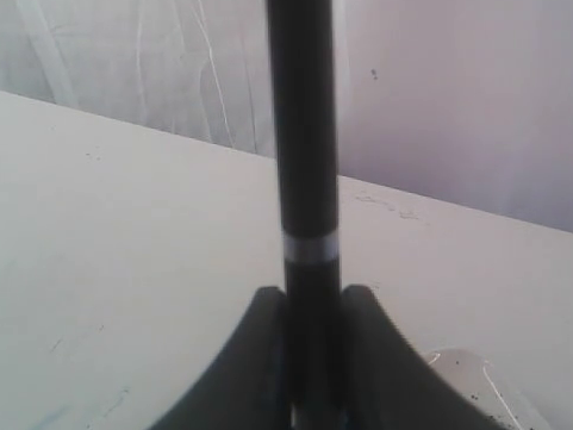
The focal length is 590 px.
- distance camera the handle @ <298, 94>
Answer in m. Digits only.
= 0.084
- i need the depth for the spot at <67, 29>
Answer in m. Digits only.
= 0.903
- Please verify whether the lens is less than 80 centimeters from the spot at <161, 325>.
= yes
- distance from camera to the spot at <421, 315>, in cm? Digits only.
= 50.2
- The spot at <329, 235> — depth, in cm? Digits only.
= 9.4
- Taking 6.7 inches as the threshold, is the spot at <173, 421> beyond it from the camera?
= no
